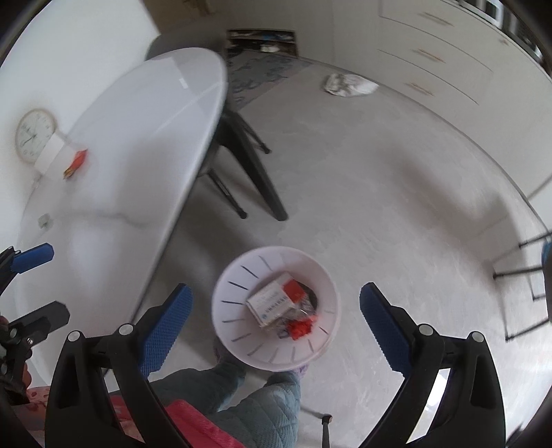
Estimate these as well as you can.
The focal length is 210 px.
Depth estimate for the spot at (223,49), please.
A: 108.5 centimeters B: 57.2 centimeters
B
camera to the spot at (347,120) distance pls
A: 247.3 centimeters B: 118.8 centimeters
B
how far away is the spot at (224,394) from the spot at (223,49)
A: 122.0 centimeters B: 266.3 centimeters
A
